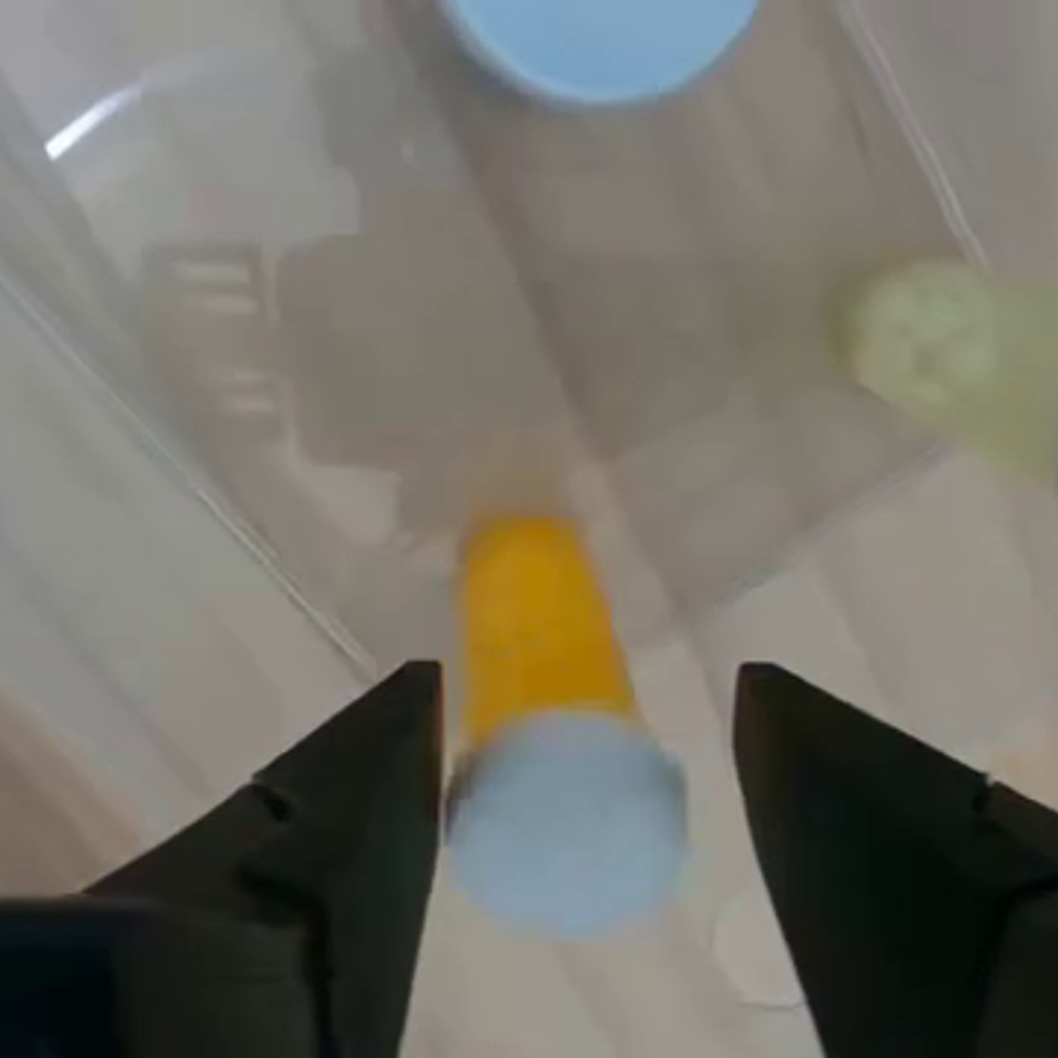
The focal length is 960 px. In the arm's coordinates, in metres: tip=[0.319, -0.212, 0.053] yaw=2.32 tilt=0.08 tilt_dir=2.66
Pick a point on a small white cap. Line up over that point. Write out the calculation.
Small white cap: at (565, 836)
Spot straight below the gripper: (604, 699)
Offset right in the image ≈ -0.005 m
Offset up in the image ≈ -0.012 m
Image right, in the arm's axes = (cos(yaw), sin(yaw)) = (cos(2.32), sin(2.32)) = (-0.681, 0.732)
Image up, in the arm's axes = (-sin(yaw), cos(yaw)) = (-0.732, -0.681)
Move = offset right × image right + offset up × image up = -0.005 × (-0.681, 0.732) + (-0.012) × (-0.732, -0.681) = (0.012, 0.005) m
Target = tip + move = (0.319, -0.212) + (0.012, 0.005) = (0.331, -0.207) m
Length of the move = √(0.012² + 0.005²) = 0.013 m
Already lined up (within 0.02 m)? 0.013 < 0.02, so yes
